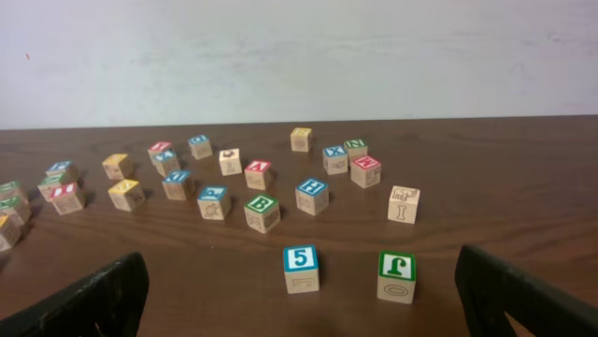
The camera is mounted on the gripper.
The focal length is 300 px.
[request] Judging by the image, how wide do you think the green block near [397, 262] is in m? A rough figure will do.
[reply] 0.03
